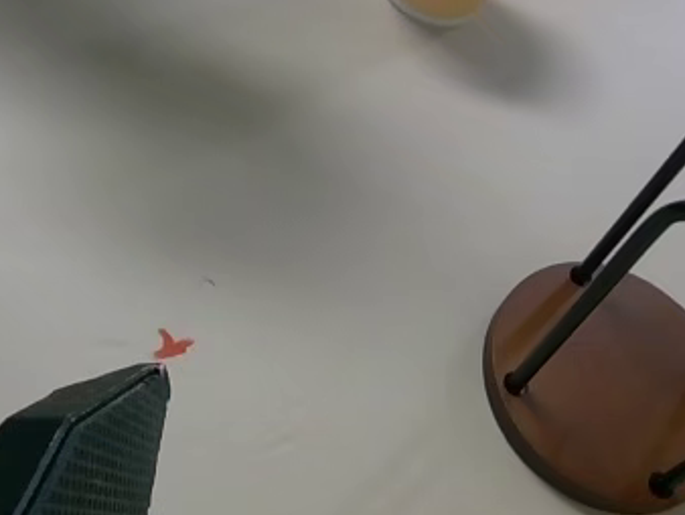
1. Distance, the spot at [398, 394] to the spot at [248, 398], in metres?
Approximately 0.054 m.
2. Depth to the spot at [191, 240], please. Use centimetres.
Approximately 29.7 cm.
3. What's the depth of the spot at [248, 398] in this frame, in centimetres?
Close to 26.9 cm.
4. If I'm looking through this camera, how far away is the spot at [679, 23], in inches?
Maybe 18.3 in.
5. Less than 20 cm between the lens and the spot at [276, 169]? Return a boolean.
false
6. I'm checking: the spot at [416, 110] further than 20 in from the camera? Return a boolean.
false
